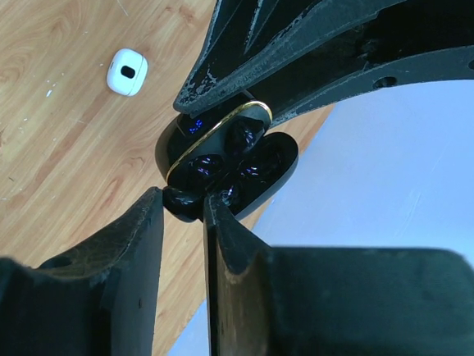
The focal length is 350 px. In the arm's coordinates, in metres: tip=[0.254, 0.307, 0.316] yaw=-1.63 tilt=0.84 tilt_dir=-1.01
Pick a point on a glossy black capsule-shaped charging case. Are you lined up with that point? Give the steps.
Glossy black capsule-shaped charging case: at (221, 158)
Where the gripper would land if it went straight down: (182, 199)
Offset right in the picture ≈ 0.017 m
Offset up in the picture ≈ 0.016 m
Picture right, in the arm's axes = (cos(yaw), sin(yaw)) = (cos(-1.63), sin(-1.63)) = (-0.059, -0.998)
Picture up, in the arm's axes = (-sin(yaw), cos(yaw)) = (0.998, -0.059)
Move = offset right × picture right + offset up × picture up = 0.017 × (-0.059, -0.998) + 0.016 × (0.998, -0.059) = (0.015, -0.018) m
New position = tip + move = (0.254, 0.307) + (0.015, -0.018) = (0.269, 0.289) m
Distance to move = √(0.015² + (-0.018)²) = 0.023 m
Lined up (within 0.02 m)? 0.023 ≥ 0.02, so no
